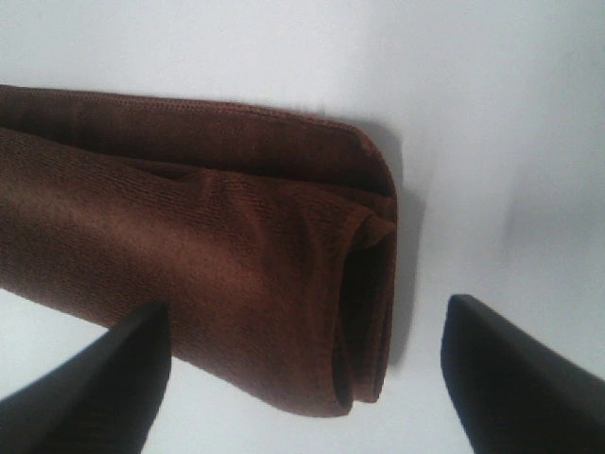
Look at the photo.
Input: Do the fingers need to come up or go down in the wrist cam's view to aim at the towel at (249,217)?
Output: Up
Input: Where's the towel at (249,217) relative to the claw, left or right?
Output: Left
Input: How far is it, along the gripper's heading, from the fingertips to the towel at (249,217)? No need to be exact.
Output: 0.05 m
